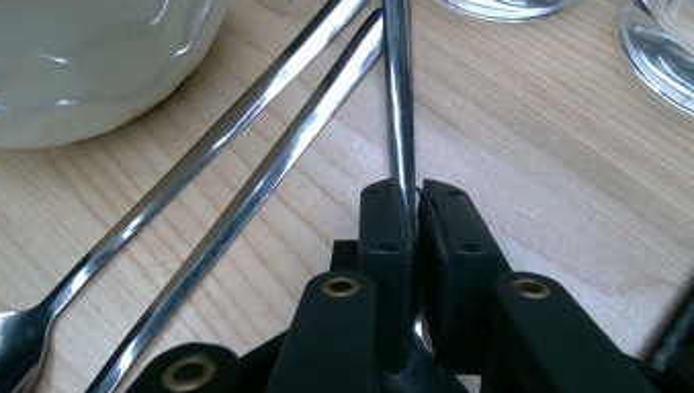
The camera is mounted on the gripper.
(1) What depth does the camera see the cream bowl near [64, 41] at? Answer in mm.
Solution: Approximately 86 millimeters.
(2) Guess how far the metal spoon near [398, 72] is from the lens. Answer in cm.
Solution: The depth is 13.2 centimeters.
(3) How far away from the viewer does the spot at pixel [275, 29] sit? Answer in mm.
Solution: 145 millimeters or so.
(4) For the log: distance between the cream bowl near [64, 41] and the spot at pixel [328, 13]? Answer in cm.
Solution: That's roughly 8.1 centimeters.
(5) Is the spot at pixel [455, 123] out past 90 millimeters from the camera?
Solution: Yes.
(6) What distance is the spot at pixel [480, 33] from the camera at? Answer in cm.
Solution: That's 13.8 centimeters.
